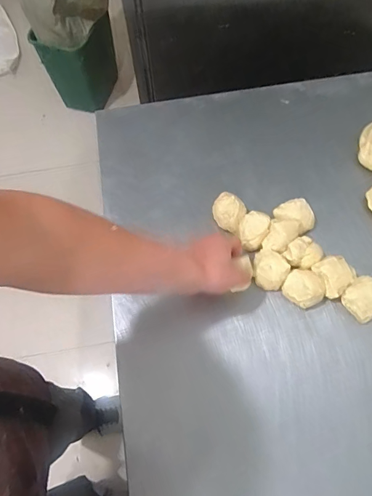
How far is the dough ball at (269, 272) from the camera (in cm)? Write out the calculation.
Edge pixels: (271, 250), (271, 291)
Physical span ≈ 6.4 cm
Span in pixels = 291 - 250 = 41 px
Focal length ≈ 390 px
Distance from the camera = focal length * physical span / span in pixels = 390 * 6.4 / 41 = 60.9 cm
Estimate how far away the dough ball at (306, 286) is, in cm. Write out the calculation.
Edge pixels: (281, 289), (325, 289)
Physical span ≈ 6.7 cm
Span in pixels = 325 - 281 = 44 px
Distance from the camera = focal length * physical span / span in pixels = 390 * 6.7 / 44 = 59.4 cm
